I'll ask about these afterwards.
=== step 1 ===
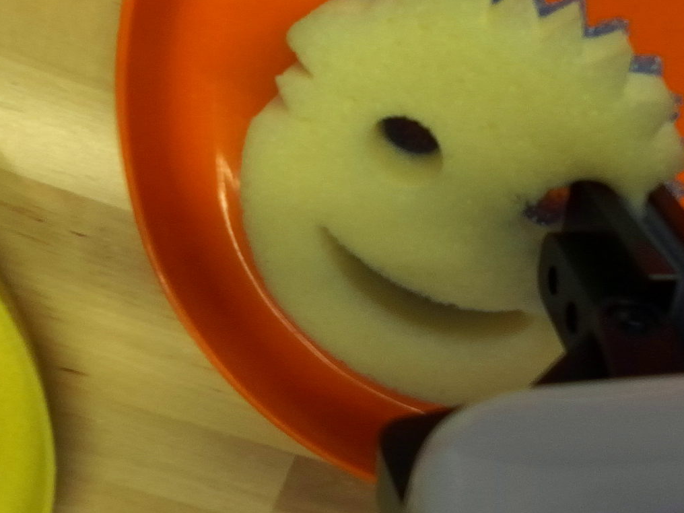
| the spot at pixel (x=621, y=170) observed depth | 141 mm. |
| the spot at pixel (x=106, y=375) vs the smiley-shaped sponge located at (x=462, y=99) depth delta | 98 mm. |
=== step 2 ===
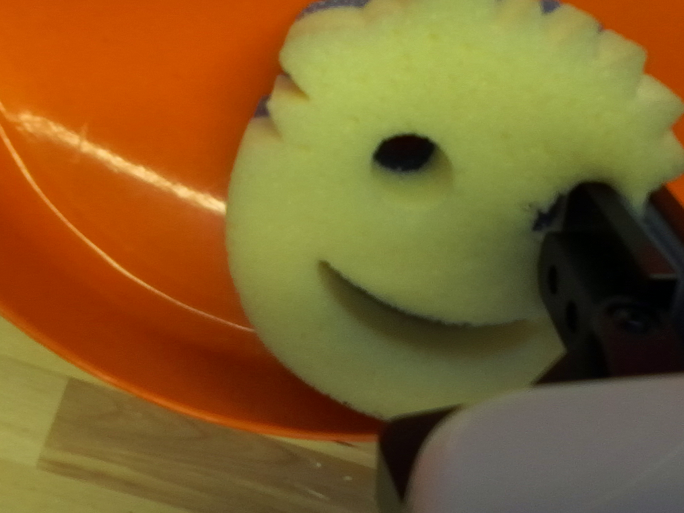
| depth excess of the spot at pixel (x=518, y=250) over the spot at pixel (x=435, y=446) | 79 mm. |
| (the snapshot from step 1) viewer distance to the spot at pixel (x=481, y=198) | 155 mm. |
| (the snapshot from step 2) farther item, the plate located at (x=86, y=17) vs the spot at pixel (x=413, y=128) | The plate located at (x=86, y=17). |
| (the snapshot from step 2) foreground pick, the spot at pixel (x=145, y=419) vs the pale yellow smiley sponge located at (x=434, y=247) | The pale yellow smiley sponge located at (x=434, y=247). |
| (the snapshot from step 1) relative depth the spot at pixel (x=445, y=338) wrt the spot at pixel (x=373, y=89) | 35 mm. |
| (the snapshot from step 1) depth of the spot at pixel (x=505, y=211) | 155 mm. |
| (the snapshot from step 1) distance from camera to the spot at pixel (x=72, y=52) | 196 mm. |
